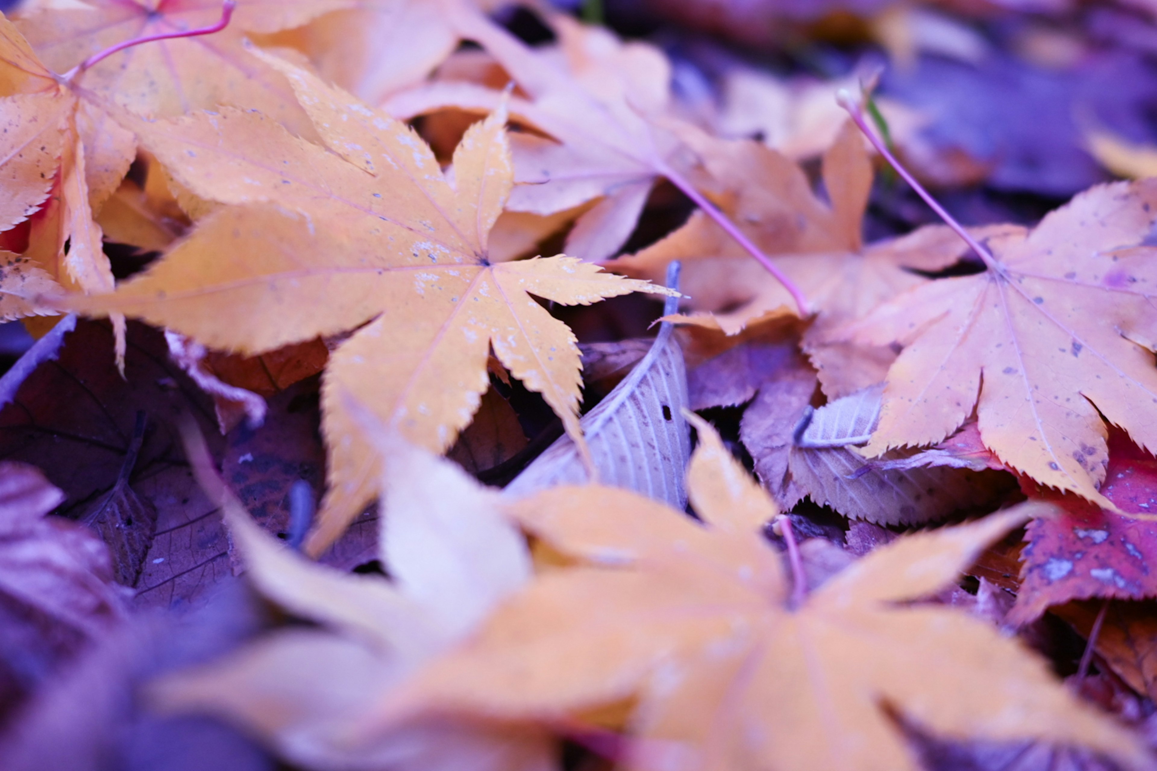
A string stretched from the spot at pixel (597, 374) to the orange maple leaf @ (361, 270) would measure 4 cm.
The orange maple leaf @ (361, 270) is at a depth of 9 cm.
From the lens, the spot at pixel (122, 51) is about 12 cm away.
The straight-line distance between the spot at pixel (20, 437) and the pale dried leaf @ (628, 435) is 8 cm.
